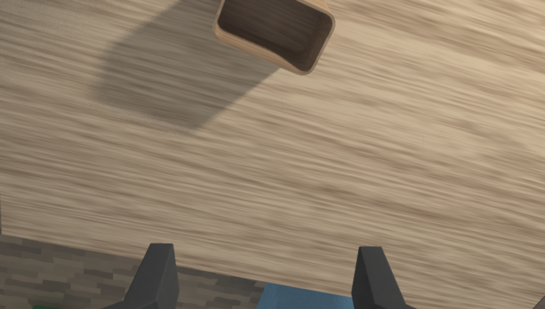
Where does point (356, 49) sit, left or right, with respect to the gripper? Right.
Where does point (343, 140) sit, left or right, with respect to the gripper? Right.
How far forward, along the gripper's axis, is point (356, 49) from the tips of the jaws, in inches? Still 14.6in.
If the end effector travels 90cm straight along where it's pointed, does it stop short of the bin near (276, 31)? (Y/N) N
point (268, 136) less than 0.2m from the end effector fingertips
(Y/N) N
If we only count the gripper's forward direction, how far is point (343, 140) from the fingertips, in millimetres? Around 372mm forward.
